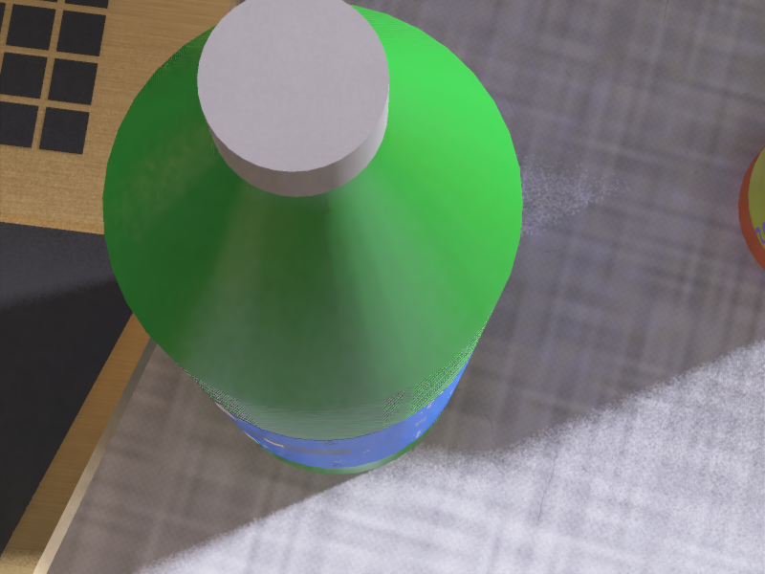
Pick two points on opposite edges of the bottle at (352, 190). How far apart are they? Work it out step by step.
True span ≈ 8.6 cm
Endpoints: (178, 365), (471, 72)
Span in pixels = sqrt((471 - 178)^2 + (365 - 72)^2) = 414 px
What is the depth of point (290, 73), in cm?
22.7
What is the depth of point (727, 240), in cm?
54.1
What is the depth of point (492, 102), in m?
0.307
